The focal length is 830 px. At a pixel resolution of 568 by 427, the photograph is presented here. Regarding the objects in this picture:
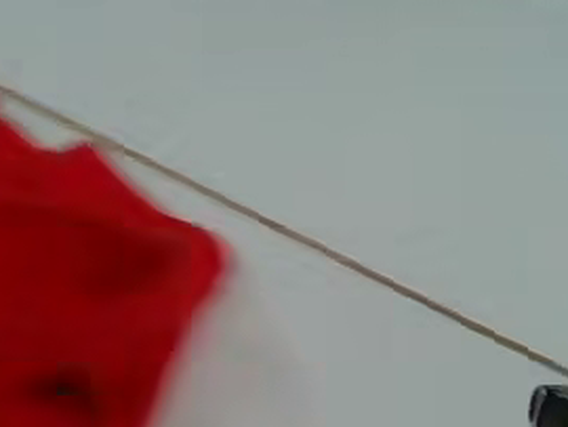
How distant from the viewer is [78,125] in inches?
8.58

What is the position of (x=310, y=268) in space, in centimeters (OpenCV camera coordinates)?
(0.6, 1.3, 18.7)

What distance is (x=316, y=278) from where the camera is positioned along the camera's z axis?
184 millimetres

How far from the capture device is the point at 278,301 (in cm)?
17.5

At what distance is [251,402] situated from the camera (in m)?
0.150

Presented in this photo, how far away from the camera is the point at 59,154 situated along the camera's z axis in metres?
0.204

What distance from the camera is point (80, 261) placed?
0.541 ft

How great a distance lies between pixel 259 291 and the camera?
0.177 metres

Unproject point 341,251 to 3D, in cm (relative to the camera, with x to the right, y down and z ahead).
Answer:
(1.3, 0.9, 19.3)

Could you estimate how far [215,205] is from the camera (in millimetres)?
199

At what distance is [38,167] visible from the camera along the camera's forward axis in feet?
0.638
